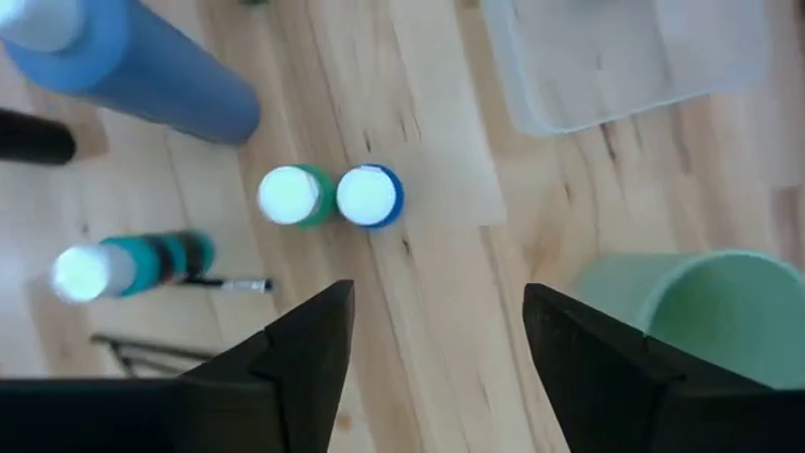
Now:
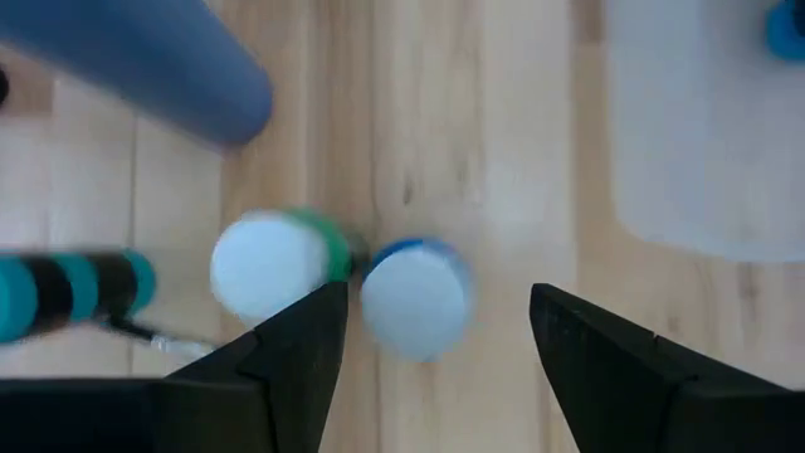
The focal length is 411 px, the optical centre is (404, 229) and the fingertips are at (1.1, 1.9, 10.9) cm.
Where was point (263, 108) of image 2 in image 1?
[254, 108]
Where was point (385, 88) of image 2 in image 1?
[333, 71]
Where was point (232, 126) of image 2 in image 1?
[236, 123]
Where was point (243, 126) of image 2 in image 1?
[244, 123]
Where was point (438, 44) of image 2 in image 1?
[362, 31]
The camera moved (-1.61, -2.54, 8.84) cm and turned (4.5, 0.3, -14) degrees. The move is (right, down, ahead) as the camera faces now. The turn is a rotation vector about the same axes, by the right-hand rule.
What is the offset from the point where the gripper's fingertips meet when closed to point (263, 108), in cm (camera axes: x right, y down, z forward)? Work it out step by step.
Match in image 1: (254, 108)
Lens distortion: small
Corrected for the turn = (254, 108) rotated by (-4.5, -0.3, 14) degrees = (284, 110)
Parallax in x = 284 − 263 = 21 px
Pixels from centre = 284 − 404 = -120 px
Depth = (focal length × move right − pixels from centre × move ahead) ÷ parallax = (411 × (-1.61) − (-120) × 8.84) ÷ 21 = (-661.71 − (-1060.8)) ÷ 21 = 399.09 ÷ 21 = 19.0 cm
Right of the camera = (x − centre x) × depth ÷ focal length = (263 − 404) × 19.0 ÷ 411 = -6.5 cm
Down from the camera = (y − centre y) × depth ÷ focal length = (108 − 229) × 19.0 ÷ 411 = -5.6 cm
Offset = (right, down, depth) − fingertips = (-6.5, -5.6, 19.0) − (1.1, 1.9, 10.9) = (-7.6, -7.5, 8.1) cm
Between the fingers? no
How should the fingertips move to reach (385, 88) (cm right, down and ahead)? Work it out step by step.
Match in image 1: (333, 71)
Lens distortion: small
Corrected for the turn = (333, 71) rotated by (-4.5, -0.3, 14) degrees = (368, 94)
Parallax in x = 368 − 385 = -17 px
Pixels from centre = 368 − 404 = -36 px
Depth = (focal length × move right − pixels from centre × move ahead) ÷ parallax = (411 × (-1.61) − (-36) × 8.84) ÷ (-17) = (-661.71 − (-318.24)) ÷ (-17) = -343.47 ÷ (-17) = 20.2 cm
Right of the camera = (x − centre x) × depth ÷ focal length = (385 − 404) × 20.2 ÷ 411 = -0.9 cm
Down from the camera = (y − centre y) × depth ÷ focal length = (88 − 229) × 20.2 ÷ 411 = -6.9 cm
Offset = (right, down, depth) − fingertips = (-0.9, -6.9, 20.2) − (1.1, 1.9, 10.9) = (-2.0, -8.8, 9.3) cm
Between the fingers? no
